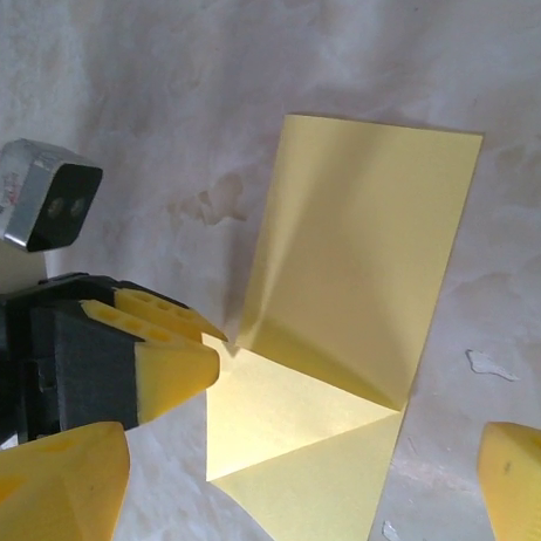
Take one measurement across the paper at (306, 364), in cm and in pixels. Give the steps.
Real span ≈ 19.5 cm
Opposite edges: (261, 524), (376, 124)
Span in the image = √((376 − 261)² + (524 − 124)²) = 416 px
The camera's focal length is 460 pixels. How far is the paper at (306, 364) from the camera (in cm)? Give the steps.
Distance = focal length × real span ÷ span in the image = 460 × 19.5 ÷ 416 = 21.6 cm
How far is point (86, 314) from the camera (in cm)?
18.8
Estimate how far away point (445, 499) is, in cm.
16.0
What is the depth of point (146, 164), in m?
0.312
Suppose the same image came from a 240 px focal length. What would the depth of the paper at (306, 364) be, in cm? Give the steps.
Distance = focal length × real span ÷ span in the image = 240 × 19.5 ÷ 416 = 11.2 cm
